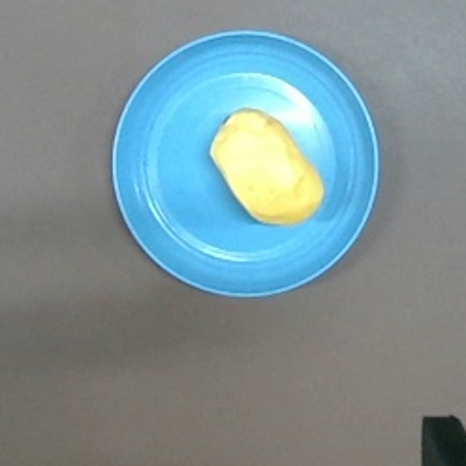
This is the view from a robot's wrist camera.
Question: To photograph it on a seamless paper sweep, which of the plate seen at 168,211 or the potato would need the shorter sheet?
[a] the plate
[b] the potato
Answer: b

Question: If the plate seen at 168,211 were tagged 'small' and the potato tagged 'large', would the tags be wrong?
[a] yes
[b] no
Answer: a

